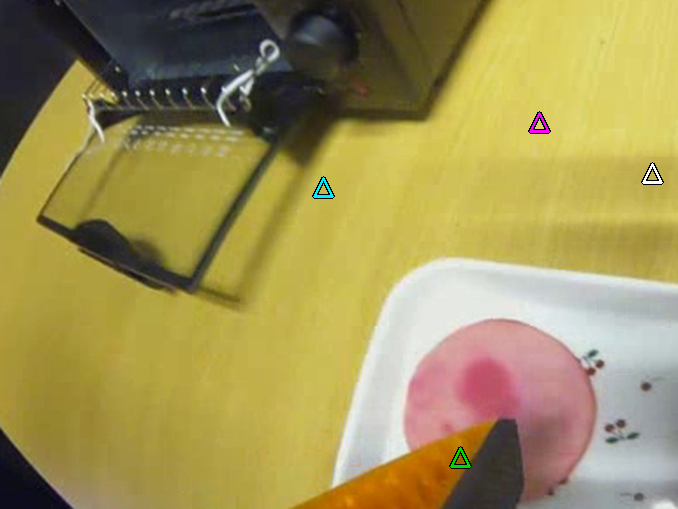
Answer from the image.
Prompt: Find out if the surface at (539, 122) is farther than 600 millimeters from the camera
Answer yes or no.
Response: no

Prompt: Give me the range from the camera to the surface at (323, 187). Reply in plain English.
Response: Its depth is about 346 millimeters.

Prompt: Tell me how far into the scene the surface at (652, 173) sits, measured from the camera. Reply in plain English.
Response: Roughly 233 millimeters.

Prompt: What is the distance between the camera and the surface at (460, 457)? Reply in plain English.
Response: Looks like 136 millimeters.

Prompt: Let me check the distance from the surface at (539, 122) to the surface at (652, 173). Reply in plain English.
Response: Approximately 73 millimeters.

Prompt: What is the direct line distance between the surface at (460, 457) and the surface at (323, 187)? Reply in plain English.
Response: roughly 236 millimeters

